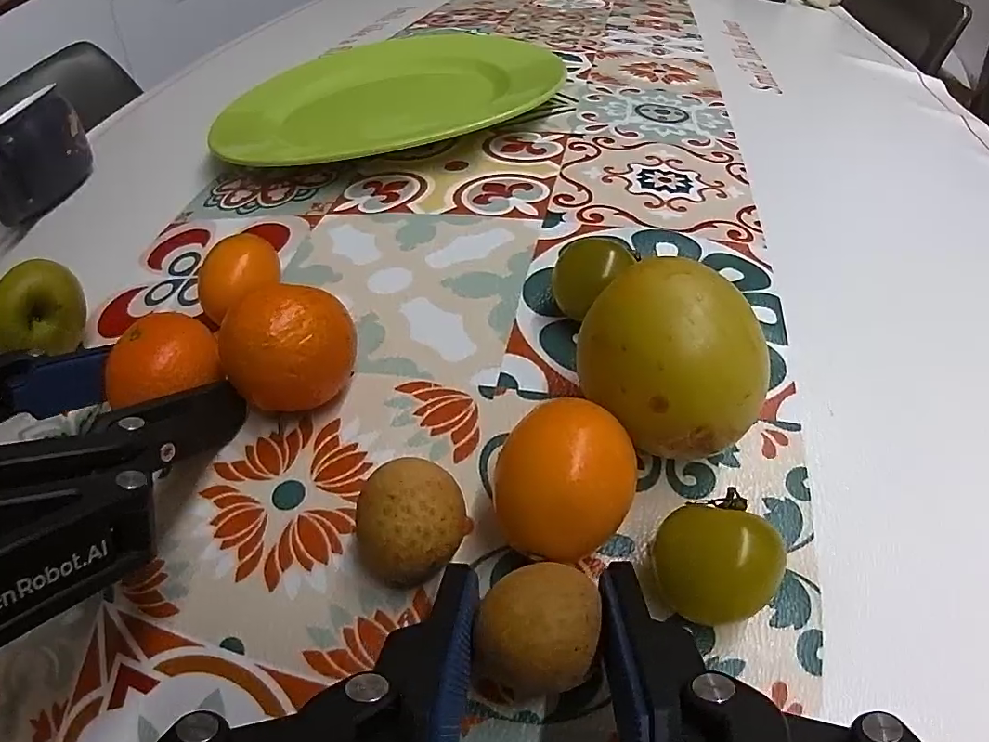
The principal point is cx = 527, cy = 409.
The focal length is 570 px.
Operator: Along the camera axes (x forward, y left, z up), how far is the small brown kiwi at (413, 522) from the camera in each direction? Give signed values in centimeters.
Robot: (11.8, 2.6, -2.0)
